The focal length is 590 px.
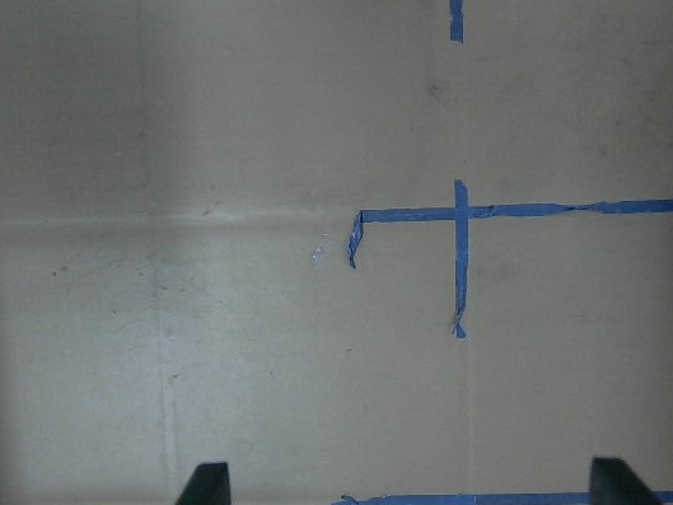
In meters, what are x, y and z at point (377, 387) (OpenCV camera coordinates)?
(0.034, 0.112, 0.489)

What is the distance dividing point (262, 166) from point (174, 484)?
0.918 feet

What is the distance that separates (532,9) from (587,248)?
0.193 meters

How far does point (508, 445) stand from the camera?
0.484 m

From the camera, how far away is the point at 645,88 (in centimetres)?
45.5

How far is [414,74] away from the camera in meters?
0.469

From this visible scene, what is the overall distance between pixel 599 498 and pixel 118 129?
1.492 feet

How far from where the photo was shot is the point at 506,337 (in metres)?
0.478

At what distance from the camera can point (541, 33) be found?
459mm

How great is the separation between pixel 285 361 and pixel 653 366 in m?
0.301

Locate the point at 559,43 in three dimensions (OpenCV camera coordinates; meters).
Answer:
(0.174, -0.164, 0.458)

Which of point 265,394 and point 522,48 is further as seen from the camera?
point 265,394

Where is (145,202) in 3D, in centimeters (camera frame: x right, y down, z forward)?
(-15.6, -4.1, 49.2)

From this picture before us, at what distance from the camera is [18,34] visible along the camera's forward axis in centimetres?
49.0

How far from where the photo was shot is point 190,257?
0.493 meters

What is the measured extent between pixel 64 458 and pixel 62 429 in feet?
0.085

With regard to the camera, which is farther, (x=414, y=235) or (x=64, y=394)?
(x=64, y=394)

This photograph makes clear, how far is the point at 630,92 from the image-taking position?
1.498ft

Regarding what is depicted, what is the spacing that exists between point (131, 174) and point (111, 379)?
0.172m

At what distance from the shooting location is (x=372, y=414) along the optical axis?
491 millimetres

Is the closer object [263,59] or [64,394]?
[263,59]
